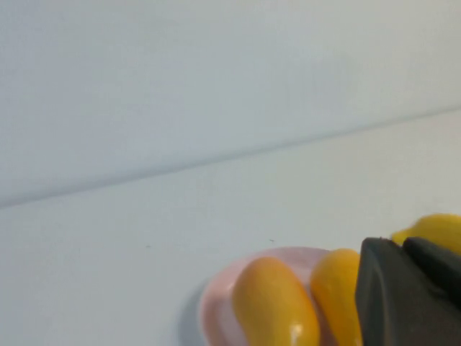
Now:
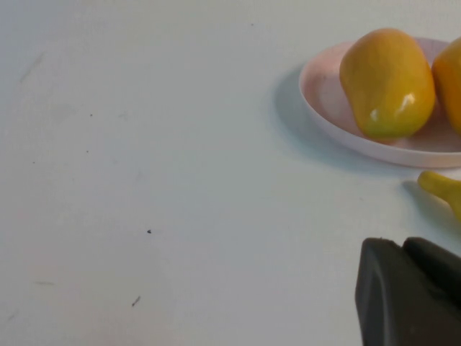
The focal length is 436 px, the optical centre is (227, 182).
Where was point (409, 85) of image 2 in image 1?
[293, 321]
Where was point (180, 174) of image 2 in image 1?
out of view
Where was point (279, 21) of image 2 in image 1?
[174, 238]
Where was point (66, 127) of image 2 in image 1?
out of view
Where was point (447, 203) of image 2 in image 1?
out of view
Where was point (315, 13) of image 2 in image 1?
[206, 221]
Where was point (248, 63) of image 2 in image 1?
[149, 296]
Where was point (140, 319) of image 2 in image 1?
out of view
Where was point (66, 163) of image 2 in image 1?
out of view
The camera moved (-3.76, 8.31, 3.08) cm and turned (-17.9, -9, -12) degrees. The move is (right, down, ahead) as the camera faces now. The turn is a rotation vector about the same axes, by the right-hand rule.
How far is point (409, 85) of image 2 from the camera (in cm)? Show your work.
Match in image 1: (293, 321)
Lens distortion: small
Corrected for the turn = (293, 321) rotated by (17.9, 9, 12) degrees = (344, 201)
Shift in y = 201 - 85 = 116 px
Pixels from centre = 201 - 182 = 19 px
Depth = (focal length · move down - pixels from centre · move ahead) / shift = (436 · 8.31 - 19 · 3.08) / 116 = (3623.16 - 58.52) / 116 = 3564.64 / 116 = 30.7 cm
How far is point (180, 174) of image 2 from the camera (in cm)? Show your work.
Match in image 1: out of view, so can't triangulate
Estimated depth ≈ 32.8 cm
